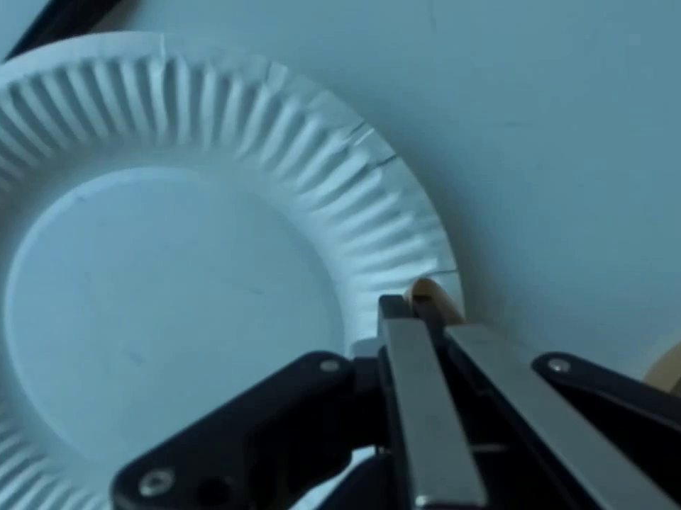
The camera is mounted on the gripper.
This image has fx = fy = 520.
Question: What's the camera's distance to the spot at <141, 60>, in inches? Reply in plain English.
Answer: The depth of the spot at <141, 60> is 6.2 inches.

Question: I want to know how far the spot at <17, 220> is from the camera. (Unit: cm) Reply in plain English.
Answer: From where the picture was taken, the spot at <17, 220> is about 18.8 centimeters away.

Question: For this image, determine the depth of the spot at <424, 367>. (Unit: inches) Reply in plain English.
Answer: Measured from the camera, the spot at <424, 367> is 4.6 inches away.

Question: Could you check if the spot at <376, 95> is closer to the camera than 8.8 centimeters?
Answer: No.

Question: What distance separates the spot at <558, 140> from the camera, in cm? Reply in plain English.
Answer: The depth of the spot at <558, 140> is 17.6 centimeters.

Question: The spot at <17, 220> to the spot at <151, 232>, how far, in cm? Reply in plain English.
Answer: The spot at <17, 220> and the spot at <151, 232> sit about 5.0 centimeters from each other.

